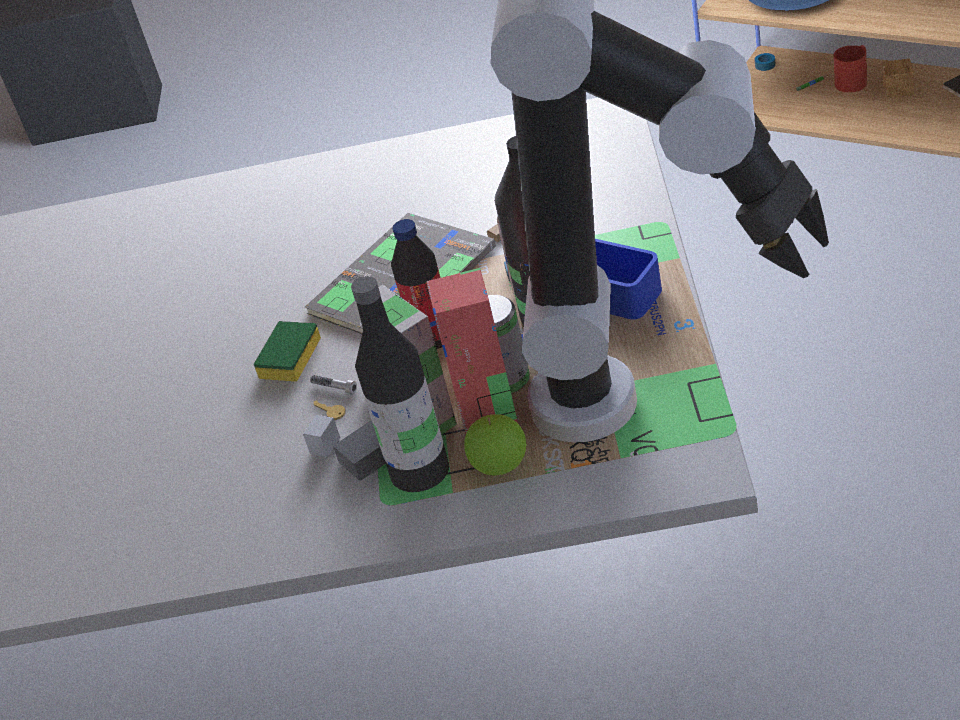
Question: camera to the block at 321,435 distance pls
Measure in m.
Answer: Approx. 1.96 metres

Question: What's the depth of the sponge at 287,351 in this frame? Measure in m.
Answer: Approx. 2.11 metres

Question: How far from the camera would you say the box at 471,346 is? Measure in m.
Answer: Approx. 1.84 metres

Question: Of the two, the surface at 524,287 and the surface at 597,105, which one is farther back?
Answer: The surface at 597,105

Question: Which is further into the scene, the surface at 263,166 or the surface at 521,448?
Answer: The surface at 263,166

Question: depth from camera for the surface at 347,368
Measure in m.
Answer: Approx. 2.10 metres

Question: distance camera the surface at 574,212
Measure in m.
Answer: Approx. 1.72 metres

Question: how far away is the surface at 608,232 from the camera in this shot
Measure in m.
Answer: Approx. 2.22 metres

